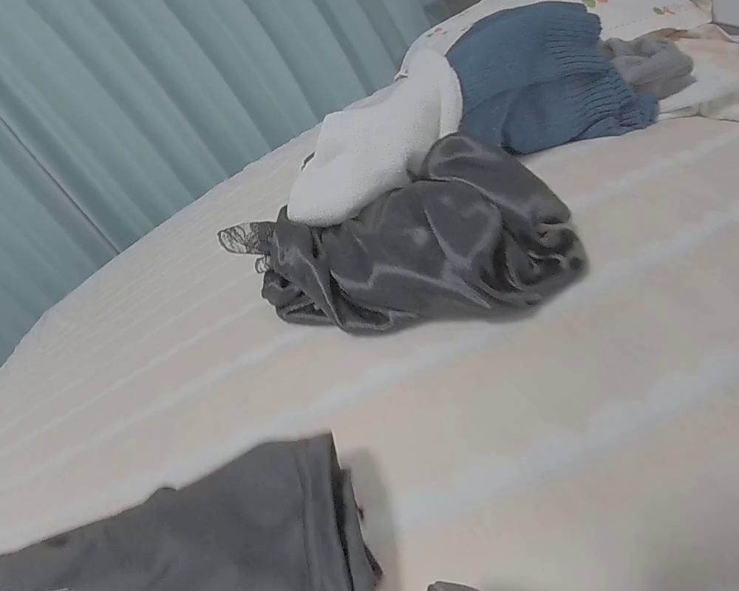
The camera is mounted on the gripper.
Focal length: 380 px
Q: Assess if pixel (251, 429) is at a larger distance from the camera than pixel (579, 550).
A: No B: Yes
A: B: Yes
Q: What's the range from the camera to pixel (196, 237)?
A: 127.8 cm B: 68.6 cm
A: B: 68.6 cm
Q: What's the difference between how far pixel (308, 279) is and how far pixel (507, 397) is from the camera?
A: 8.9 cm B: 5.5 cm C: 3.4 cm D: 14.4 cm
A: A: 8.9 cm
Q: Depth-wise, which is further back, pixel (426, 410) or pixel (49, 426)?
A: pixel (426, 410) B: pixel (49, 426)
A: B: pixel (49, 426)
